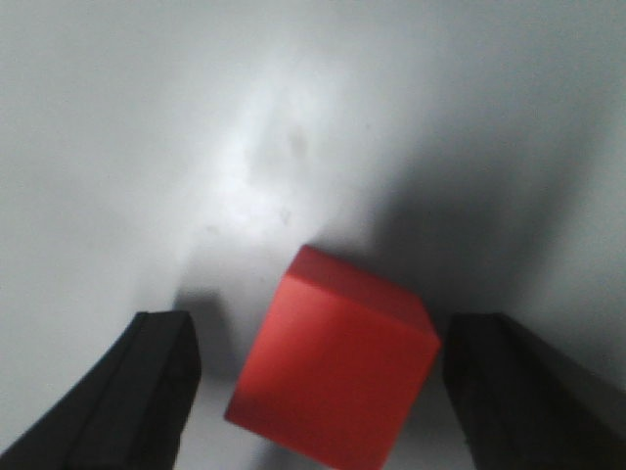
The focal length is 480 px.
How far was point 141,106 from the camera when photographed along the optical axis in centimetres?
14.3

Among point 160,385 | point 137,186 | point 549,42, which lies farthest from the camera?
point 137,186

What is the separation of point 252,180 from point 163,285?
0.141ft

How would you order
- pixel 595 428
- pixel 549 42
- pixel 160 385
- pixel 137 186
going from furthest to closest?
1. pixel 137 186
2. pixel 549 42
3. pixel 160 385
4. pixel 595 428

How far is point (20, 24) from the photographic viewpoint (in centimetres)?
14.8

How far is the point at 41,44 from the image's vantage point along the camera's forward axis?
0.481 ft

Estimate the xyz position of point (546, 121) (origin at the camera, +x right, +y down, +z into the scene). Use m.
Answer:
(0.061, -0.025, 0.128)

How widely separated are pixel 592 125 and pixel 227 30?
10.0 centimetres

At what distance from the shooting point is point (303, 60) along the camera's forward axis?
0.437ft

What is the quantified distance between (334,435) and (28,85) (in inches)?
5.23

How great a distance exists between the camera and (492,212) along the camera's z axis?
132 mm

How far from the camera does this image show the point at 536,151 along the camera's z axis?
12.9 centimetres

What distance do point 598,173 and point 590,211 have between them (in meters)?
0.010

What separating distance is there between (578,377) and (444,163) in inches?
2.52

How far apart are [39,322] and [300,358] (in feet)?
0.330

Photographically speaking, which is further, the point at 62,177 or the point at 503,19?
the point at 62,177

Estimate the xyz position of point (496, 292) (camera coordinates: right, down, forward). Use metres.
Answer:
(0.050, 0.020, 0.134)

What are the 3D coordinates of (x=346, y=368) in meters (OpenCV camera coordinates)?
(0.007, 0.031, 0.102)

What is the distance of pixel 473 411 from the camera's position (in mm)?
98

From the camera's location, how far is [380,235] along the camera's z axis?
0.446 ft

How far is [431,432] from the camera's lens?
0.460 feet

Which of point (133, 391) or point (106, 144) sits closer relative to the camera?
point (133, 391)

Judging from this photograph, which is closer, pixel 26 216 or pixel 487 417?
pixel 487 417
